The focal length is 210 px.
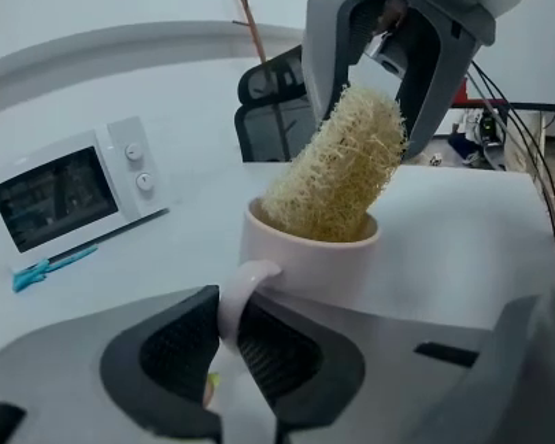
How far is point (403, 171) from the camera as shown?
39.3cm

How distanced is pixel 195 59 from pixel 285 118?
605mm

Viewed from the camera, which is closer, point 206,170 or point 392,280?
point 392,280

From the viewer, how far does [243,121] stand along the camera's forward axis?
82.3 centimetres

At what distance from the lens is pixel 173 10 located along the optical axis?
535mm

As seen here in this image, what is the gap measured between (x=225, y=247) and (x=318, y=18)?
28.2 cm

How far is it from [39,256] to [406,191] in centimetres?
74.1

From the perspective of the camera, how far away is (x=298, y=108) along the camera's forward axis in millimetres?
676

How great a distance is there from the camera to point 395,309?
16.7cm

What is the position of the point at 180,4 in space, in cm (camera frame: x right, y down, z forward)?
(-37.6, -96.9, 54.4)

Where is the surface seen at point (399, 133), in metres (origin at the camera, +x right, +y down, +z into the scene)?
(0.056, -0.037, 0.085)

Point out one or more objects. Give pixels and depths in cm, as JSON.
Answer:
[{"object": "sponge", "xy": [341, 173], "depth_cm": 9.2}]

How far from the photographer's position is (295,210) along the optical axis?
0.12 m

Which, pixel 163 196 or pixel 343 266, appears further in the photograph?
pixel 163 196

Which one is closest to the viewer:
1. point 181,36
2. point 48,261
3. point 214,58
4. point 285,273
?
point 285,273

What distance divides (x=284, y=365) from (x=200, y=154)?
100.0 cm

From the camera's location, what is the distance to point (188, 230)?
37.0 centimetres

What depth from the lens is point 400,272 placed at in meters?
0.20
